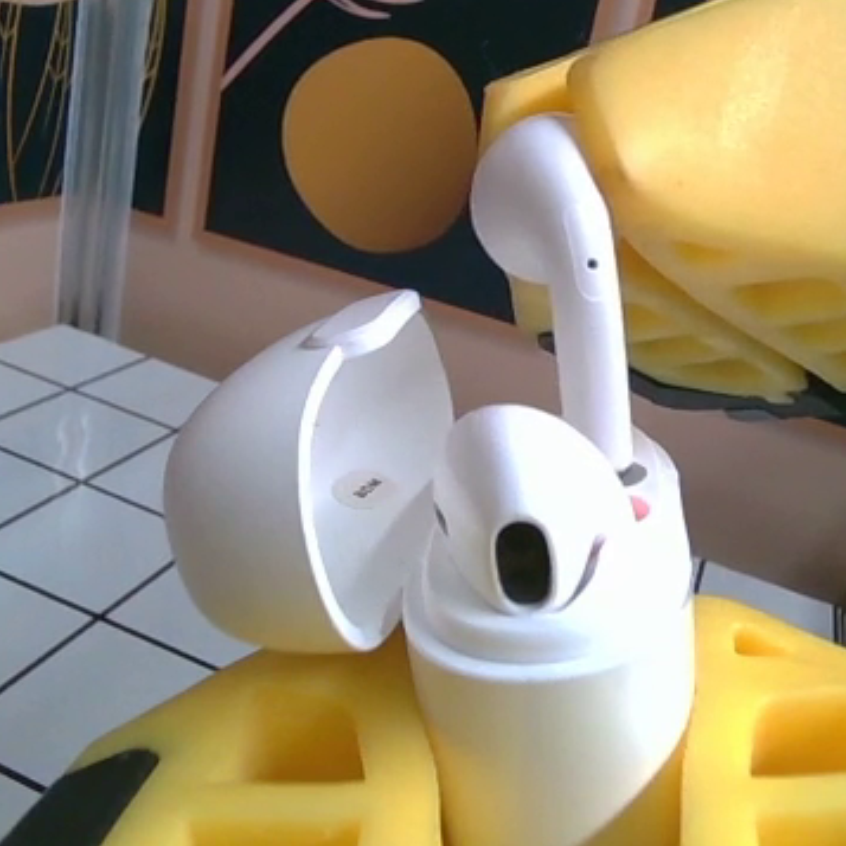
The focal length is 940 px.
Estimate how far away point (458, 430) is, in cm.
6.6
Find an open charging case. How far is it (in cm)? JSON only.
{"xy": [550, 686], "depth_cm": 5.9}
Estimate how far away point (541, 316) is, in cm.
10.8
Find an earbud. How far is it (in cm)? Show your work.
Location: (558, 247)
Edges: (502, 135), (630, 407)
Size in pixels = sqrt((630 - 502)^2 + (407 - 135)^2) = 301 px
Physical size ≈ 2.7 cm
Distance = focal length * physical size / size in pixels = 940 * 2.7 / 301 = 8.4 cm
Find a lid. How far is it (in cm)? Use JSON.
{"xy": [290, 472], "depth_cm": 6.3}
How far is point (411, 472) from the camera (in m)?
0.09
